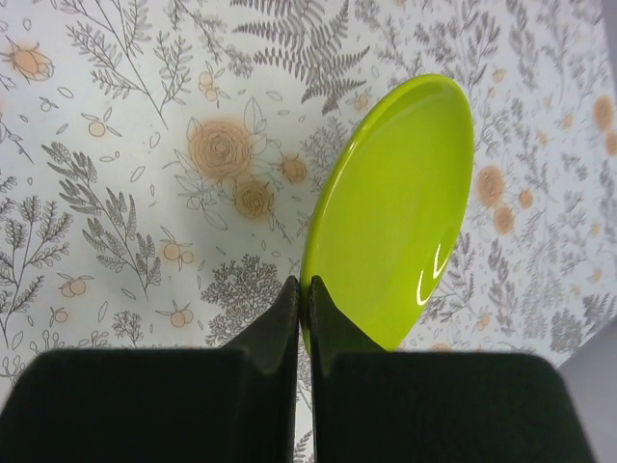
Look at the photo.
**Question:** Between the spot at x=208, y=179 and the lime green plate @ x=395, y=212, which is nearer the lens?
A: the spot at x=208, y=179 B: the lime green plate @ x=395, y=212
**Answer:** B: the lime green plate @ x=395, y=212

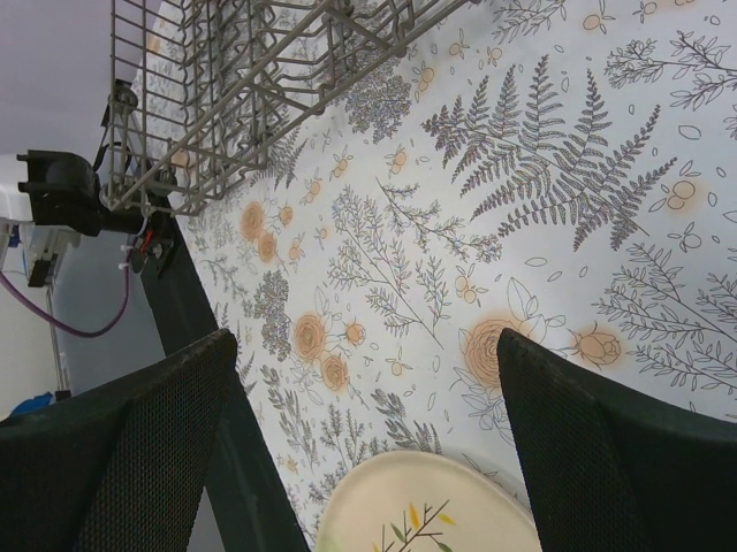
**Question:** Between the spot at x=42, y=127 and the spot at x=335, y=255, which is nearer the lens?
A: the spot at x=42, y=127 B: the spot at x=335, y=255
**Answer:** B: the spot at x=335, y=255

